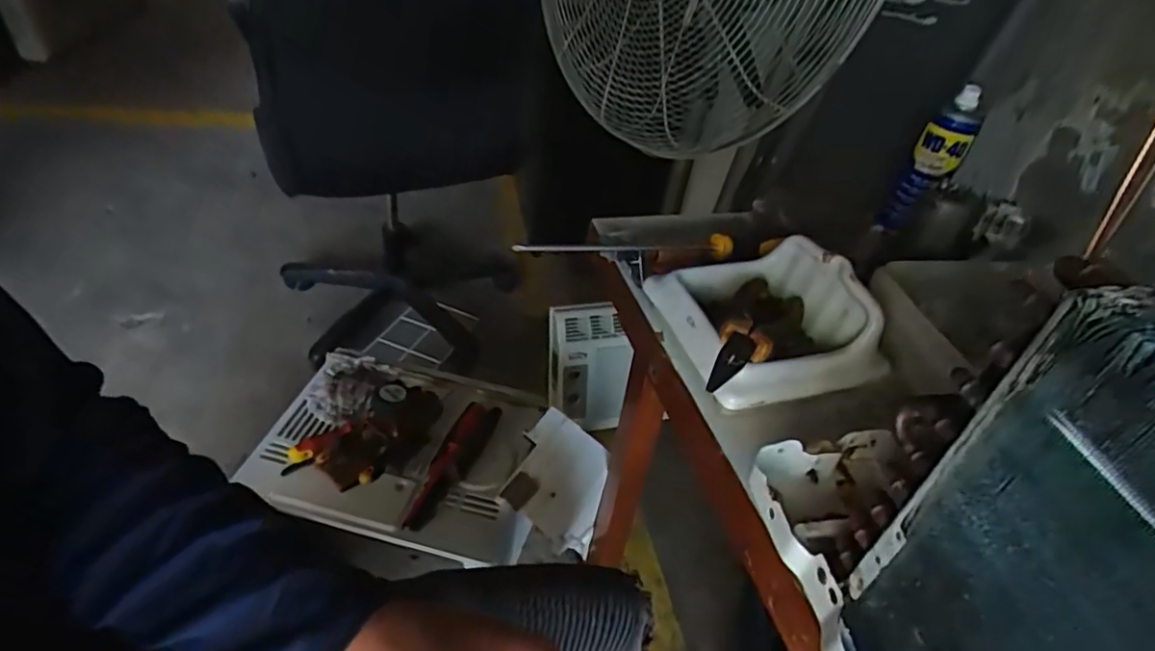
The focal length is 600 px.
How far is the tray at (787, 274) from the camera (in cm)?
47.2
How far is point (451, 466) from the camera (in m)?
0.915
